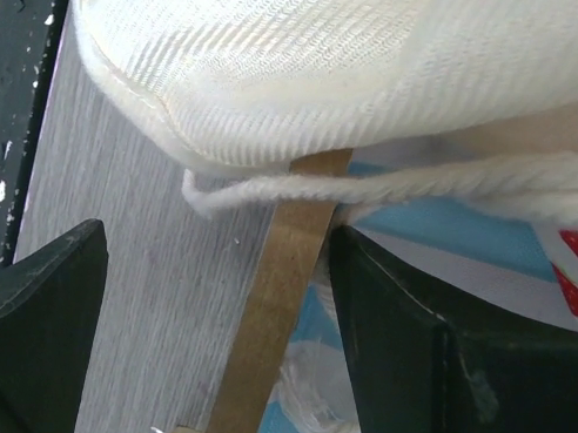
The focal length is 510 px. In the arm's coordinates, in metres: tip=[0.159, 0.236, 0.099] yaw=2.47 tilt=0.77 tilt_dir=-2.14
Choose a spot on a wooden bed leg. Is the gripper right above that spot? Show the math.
Wooden bed leg: pixel (300, 222)
Spot straight below the gripper: (238, 192)
Offset right in the picture ≈ 0.023 m
Offset up in the picture ≈ 0.010 m, after correcting for the viewing angle (in raw pixels, the point is below the landing spot)
Picture right, in the arm's axes = (cos(yaw), sin(yaw)) = (cos(2.47), sin(2.47)) = (-0.783, 0.622)
Picture up, in the arm's axes = (-sin(yaw), cos(yaw)) = (-0.622, -0.783)
Move = offset right × picture right + offset up × picture up = 0.023 × (-0.783, 0.622) + 0.010 × (-0.622, -0.783) = (-0.024, 0.006) m
Goal = tip + move = (0.159, 0.236) + (-0.024, 0.006) = (0.135, 0.242) m
Length of the move = √((-0.024)² + 0.006²) = 0.025 m
Lined up (within 0.02 m)? 0.025 ≥ 0.02, so no
